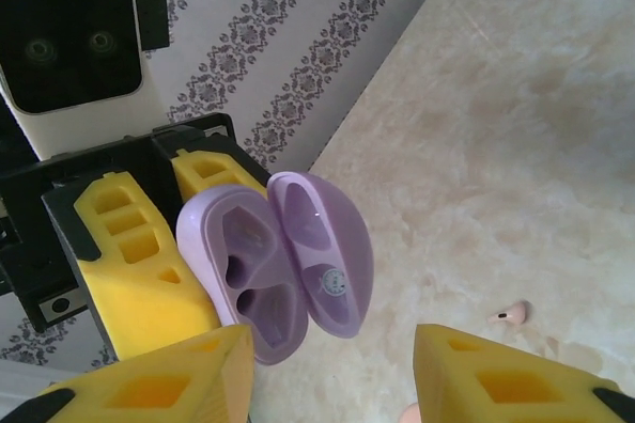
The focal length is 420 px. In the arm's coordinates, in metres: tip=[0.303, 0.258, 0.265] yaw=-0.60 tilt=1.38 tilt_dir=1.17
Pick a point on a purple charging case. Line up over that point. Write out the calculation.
Purple charging case: pixel (273, 267)
Where the gripper would land: below the image
Error right in the image ≈ -0.010 m
Error up in the image ≈ 0.020 m
Image right, in the arm's axes = (cos(yaw), sin(yaw)) = (cos(-0.60), sin(-0.60)) = (0.825, -0.565)
Image up, in the arm's axes = (-sin(yaw), cos(yaw)) = (0.565, 0.825)
Move = error right × image right + error up × image up = -0.010 × (0.825, -0.565) + 0.020 × (0.565, 0.825) = (0.003, 0.022) m
New position = tip + move = (0.303, 0.258) + (0.003, 0.022) = (0.306, 0.280) m
Length of the move = √(0.003² + 0.022²) = 0.022 m
Lined up to begin with (within 0.02 m)? 0.022 ≥ 0.02, so no
